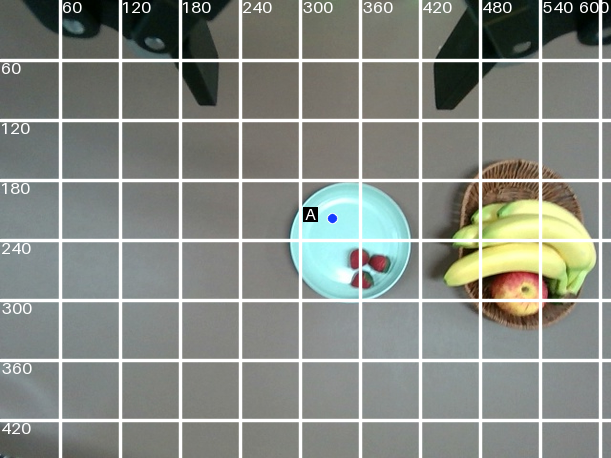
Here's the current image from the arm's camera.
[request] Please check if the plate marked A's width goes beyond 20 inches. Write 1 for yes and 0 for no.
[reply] 0
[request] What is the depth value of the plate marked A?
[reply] Around 25.0 inches
